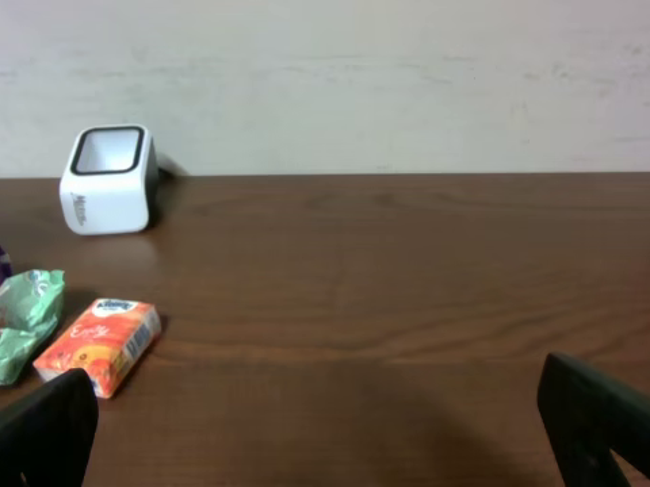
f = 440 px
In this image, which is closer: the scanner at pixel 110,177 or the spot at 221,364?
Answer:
the spot at 221,364
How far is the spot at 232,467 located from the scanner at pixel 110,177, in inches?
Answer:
12.8 in
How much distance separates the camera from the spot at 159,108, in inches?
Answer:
22.3 in
